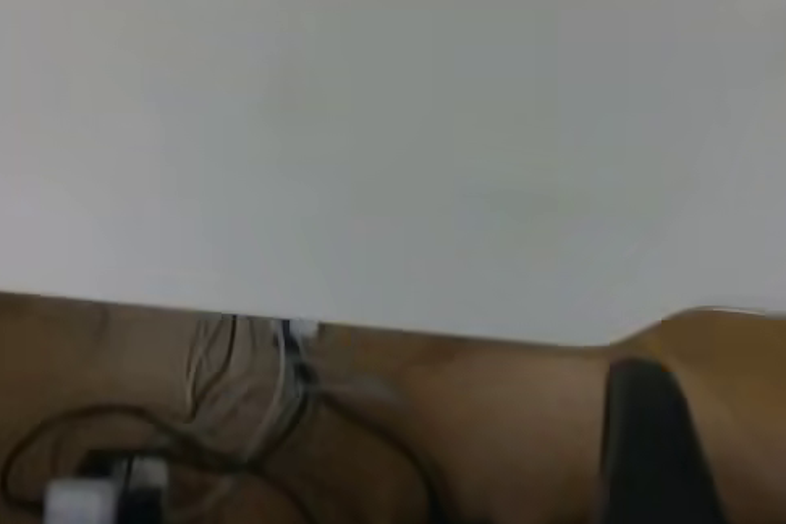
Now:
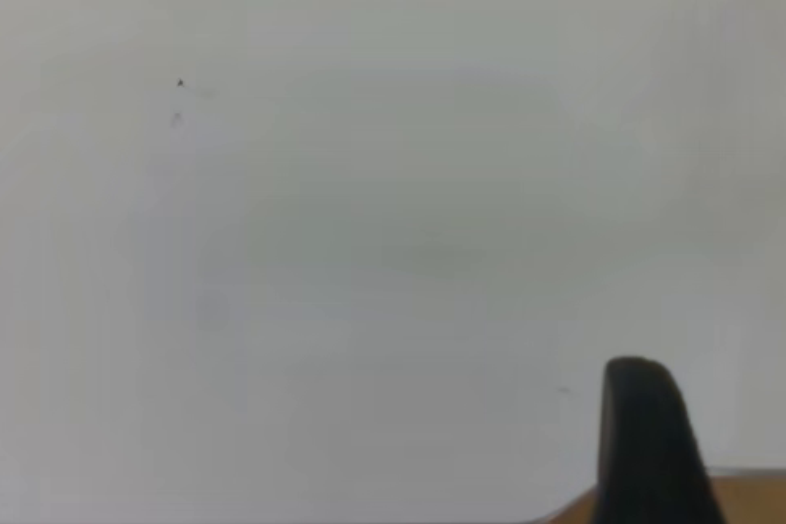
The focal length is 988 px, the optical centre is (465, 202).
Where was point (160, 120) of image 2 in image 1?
out of view
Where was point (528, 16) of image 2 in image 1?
out of view
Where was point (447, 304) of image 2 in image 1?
[535, 123]
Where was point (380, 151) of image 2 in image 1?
out of view
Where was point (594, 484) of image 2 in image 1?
[667, 317]
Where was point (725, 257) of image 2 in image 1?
out of view
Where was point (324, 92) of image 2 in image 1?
out of view
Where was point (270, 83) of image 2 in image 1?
out of view
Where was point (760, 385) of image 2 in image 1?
out of view
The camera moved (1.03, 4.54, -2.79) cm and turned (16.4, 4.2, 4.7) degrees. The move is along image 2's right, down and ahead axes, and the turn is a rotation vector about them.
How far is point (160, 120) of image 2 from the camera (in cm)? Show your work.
In image 1: out of view, so can't triangulate
Estimated depth ~ 54.0 cm
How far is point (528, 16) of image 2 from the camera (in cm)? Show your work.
In image 1: out of view, so can't triangulate
Estimated depth ~ 57.2 cm
